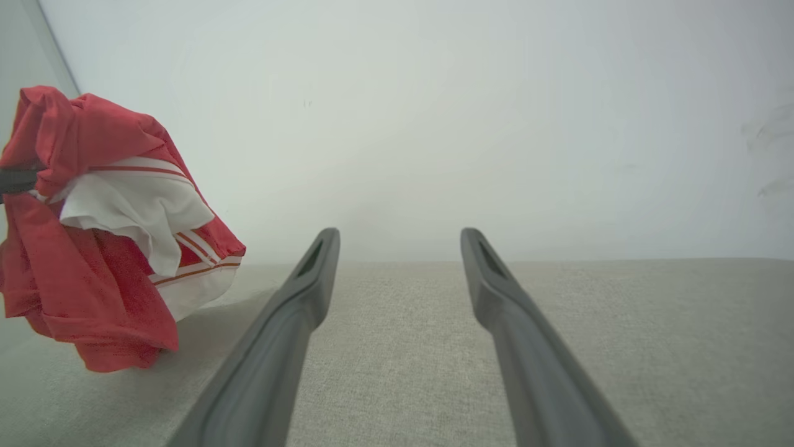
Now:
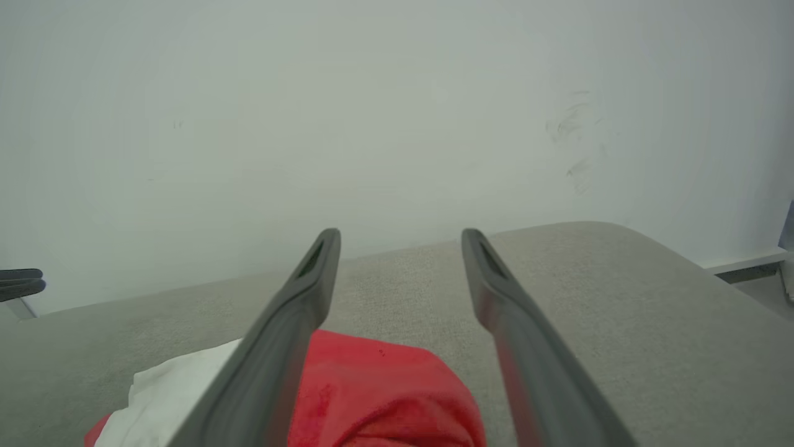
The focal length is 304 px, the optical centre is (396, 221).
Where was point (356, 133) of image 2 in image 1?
[491, 121]
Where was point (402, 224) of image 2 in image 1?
[526, 229]
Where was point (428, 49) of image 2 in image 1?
[597, 24]
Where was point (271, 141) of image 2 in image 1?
[395, 125]
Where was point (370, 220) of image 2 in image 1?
[488, 219]
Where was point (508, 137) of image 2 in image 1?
[686, 138]
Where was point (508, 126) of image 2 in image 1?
[688, 124]
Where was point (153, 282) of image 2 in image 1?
[267, 251]
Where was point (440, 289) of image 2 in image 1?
[611, 326]
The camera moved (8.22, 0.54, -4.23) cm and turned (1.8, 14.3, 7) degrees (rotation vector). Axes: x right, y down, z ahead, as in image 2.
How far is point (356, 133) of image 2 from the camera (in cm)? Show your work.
In image 1: (491, 121)
Lens distortion: small
Without the rotation = (491, 121) rotated by (-1.8, -14.3, -7) degrees = (400, 129)
Parallax in x = 400 - 356 = 44 px
Pixels from centre = 400 - 396 = 4 px
Depth = (focal length * move right - pixels from centre * move ahead) / parallax = (304 * 8.22 - 4 * (-4.23)) / 44 = (2498.88 - (-16.92)) / 44 = 2515.8 / 44 = 57.2 cm
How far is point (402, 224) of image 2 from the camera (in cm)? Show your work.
In image 1: (526, 229)
Lens distortion: small
Without the rotation = (526, 229) rotated by (-1.8, -14.3, -7) degrees = (444, 227)
Parallax in x = 444 - 402 = 42 px
Pixels from centre = 444 - 396 = 48 px
Depth = (focal length * move right - pixels from centre * move ahead) / parallax = (304 * 8.22 - 48 * (-4.23)) / 42 = (2498.88 - (-203.04)) / 42 = 2701.92 / 42 = 64.3 cm
